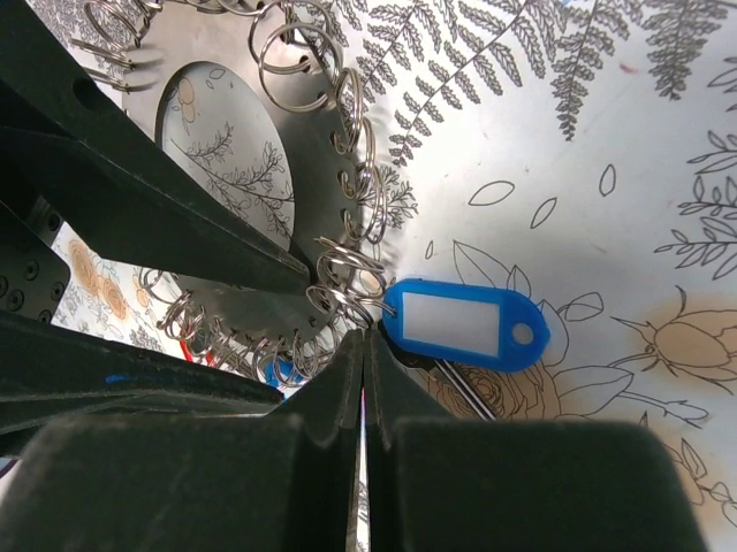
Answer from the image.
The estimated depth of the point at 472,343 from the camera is 12.4 centimetres.
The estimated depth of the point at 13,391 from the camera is 8.7 centimetres.
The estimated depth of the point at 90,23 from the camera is 20.0 centimetres.
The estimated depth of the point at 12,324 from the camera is 8.9 centimetres.
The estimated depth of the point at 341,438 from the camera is 6.8 centimetres.
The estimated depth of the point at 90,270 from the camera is 30.1 centimetres.
